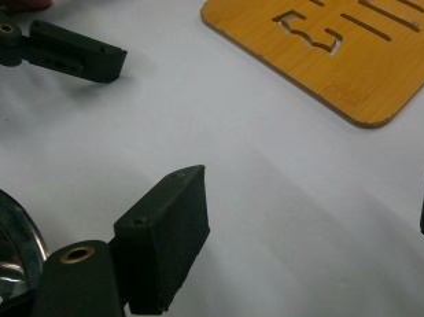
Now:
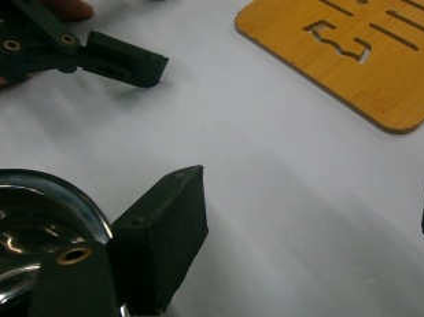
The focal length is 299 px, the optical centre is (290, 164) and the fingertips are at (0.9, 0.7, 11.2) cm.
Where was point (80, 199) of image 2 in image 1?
[14, 210]
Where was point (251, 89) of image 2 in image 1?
[217, 84]
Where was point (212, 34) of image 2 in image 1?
[176, 26]
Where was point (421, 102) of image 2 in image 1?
[394, 94]
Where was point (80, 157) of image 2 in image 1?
[30, 158]
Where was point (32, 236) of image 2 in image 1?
out of view
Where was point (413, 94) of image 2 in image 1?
[385, 86]
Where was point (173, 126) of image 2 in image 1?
[133, 124]
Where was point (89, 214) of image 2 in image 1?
[24, 228]
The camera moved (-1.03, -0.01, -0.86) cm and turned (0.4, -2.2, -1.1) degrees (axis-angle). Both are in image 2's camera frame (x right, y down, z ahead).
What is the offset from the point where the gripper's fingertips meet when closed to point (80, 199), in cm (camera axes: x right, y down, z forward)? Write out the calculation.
Same point in image 1: (14, 210)
Lens distortion: small
Without the rotation = (14, 210) rotated by (-0.4, 2.2, 1.1) degrees = (33, 206)
Shift in x = 33 - 80 = -47 px
Pixels from centre = 33 - 290 = -257 px
Depth = (focal length * move right - pixels from centre * move ahead) / shift = (299 * (-1.03) - (-257) * (-0.86)) / (-47) = (-307.97 - 221.02) / (-47) = -528.99 / (-47) = 11.3 cm
Right of the camera = (x - centre x) * depth / focal length = (80 - 290) * 11.3 / 299 = -7.9 cm
Down from the camera = (y - centre y) * depth / focal length = (199 - 164) * 11.3 / 299 = 1.3 cm
From the fingertips = (right, down, depth) - fingertips = (-7.9, 1.3, 11.3) - (0.9, 0.7, 11.2) = (-8.8, 0.6, 0.1) cm
Between the fingers? no
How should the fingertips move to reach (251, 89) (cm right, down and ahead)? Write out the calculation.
Same point in image 1: (217, 84)
Lens distortion: small
Without the rotation = (217, 84) rotated by (-0.4, 2.2, 1.1) degrees = (231, 86)
Shift in x = 231 - 251 = -20 px
Pixels from centre = 231 - 290 = -59 px
Depth = (focal length * move right - pixels from centre * move ahead) / shift = (299 * (-1.03) - (-59) * (-0.86)) / (-20) = (-307.97 - 50.74) / (-20) = -358.71 / (-20) = 17.9 cm
Right of the camera = (x - centre x) * depth / focal length = (251 - 290) * 17.9 / 299 = -2.3 cm
Down from the camera = (y - centre y) * depth / focal length = (89 - 164) * 17.9 / 299 = -4.5 cm
From the fingertips = (right, down, depth) - fingertips = (-2.3, -4.5, 17.9) - (0.9, 0.7, 11.2) = (-3.2, -5.2, 6.7) cm
Between the fingers? no
